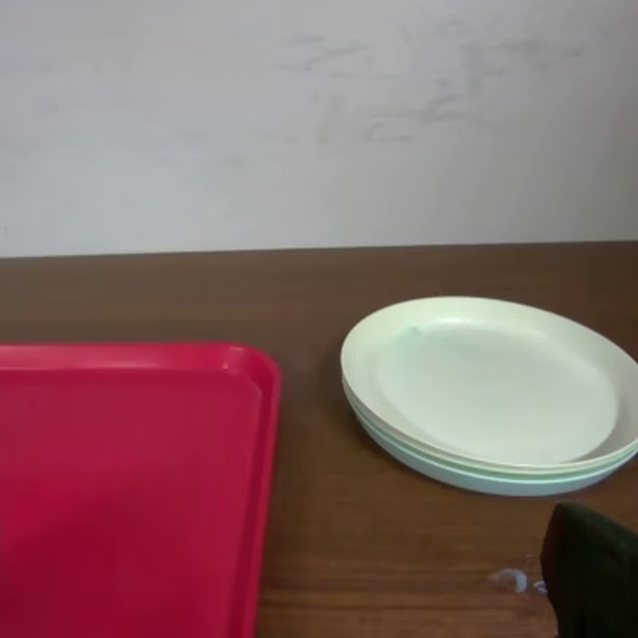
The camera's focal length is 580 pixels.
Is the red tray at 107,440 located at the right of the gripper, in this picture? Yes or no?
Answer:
No.
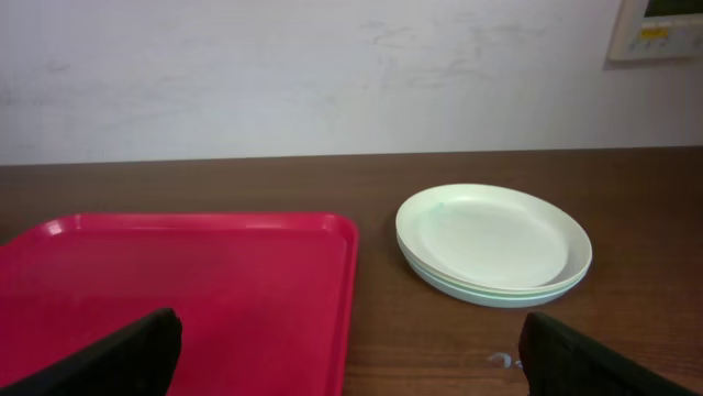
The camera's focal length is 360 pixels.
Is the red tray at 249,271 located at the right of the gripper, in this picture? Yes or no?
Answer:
No.
